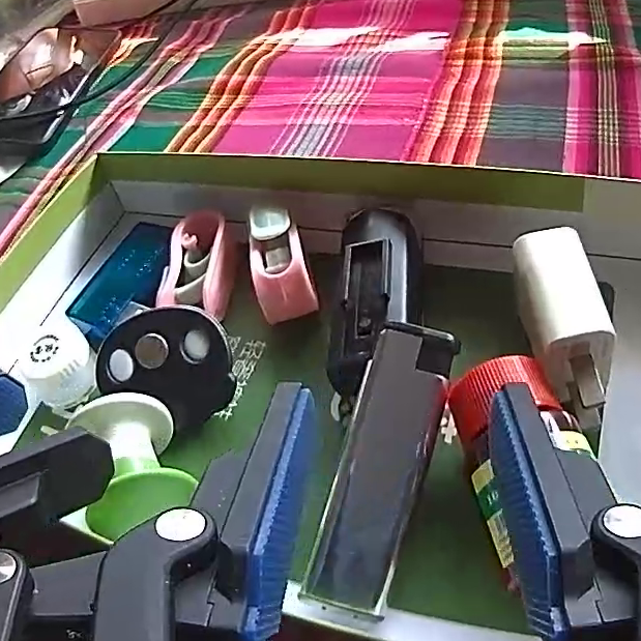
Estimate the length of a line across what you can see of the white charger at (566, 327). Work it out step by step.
Actual size ~ 2.2 cm
Endpoints: (531, 341), (607, 312)
Size in pixels = sqrt((607 - 531)**2 + (341 - 312)**2) = 81 px
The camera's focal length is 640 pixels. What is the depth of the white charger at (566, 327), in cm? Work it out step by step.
Depth = focal length * actual size / size in pixels = 640 * 2.2 / 81 = 17.4 cm
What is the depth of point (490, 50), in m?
0.337
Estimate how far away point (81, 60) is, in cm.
40.2
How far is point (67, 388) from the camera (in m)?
0.194
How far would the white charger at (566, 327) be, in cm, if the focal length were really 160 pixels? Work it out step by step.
Depth = focal length * actual size / size in pixels = 160 * 2.2 / 81 = 4.3 cm
